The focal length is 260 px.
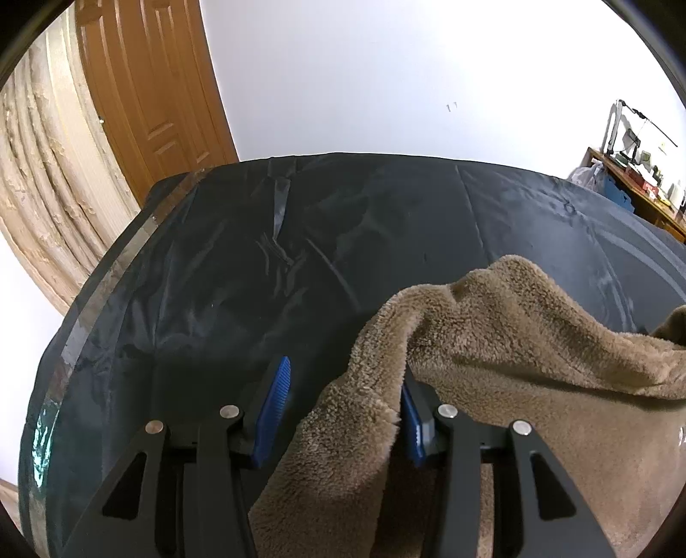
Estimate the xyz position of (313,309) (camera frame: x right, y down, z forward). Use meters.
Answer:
(-0.017, 0.010, 0.176)

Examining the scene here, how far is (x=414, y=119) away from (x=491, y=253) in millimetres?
1310

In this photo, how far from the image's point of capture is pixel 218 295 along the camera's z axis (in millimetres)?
195

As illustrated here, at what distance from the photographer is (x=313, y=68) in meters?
0.990

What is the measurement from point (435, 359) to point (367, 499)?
72 millimetres

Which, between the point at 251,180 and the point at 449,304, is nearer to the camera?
the point at 449,304

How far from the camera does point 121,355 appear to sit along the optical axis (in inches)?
6.52

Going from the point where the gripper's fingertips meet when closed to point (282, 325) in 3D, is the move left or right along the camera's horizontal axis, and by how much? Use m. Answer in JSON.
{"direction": "left", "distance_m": 0.036}

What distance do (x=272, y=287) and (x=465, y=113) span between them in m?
1.431

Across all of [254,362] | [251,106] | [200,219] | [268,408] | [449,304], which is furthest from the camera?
[251,106]

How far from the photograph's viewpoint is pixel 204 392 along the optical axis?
0.144 metres

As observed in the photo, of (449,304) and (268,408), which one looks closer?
(268,408)

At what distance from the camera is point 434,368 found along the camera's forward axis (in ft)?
0.386

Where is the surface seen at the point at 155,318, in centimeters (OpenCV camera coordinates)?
(-15.6, 2.1, 18.7)

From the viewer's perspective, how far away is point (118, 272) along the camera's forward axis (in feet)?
0.780

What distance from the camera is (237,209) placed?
27.5cm

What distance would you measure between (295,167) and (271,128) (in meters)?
1.323

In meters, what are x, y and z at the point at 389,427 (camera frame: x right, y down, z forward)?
(0.017, 0.044, 0.079)

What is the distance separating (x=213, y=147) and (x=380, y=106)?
37.61 inches

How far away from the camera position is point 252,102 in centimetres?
118.1

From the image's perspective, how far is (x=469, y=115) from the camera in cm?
101.3

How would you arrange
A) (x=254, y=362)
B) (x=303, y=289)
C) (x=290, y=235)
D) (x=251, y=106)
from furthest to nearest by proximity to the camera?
(x=251, y=106) > (x=290, y=235) > (x=303, y=289) > (x=254, y=362)

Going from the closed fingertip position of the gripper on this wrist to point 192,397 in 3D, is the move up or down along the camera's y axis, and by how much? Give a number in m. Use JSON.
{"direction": "down", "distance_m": 0.031}

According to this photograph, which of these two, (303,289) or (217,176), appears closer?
(303,289)

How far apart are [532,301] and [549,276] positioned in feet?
0.364

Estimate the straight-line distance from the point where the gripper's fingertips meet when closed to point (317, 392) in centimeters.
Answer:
2.5

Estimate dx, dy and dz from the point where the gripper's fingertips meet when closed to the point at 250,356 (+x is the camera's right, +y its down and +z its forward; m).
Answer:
(-0.055, 0.004, 0.028)
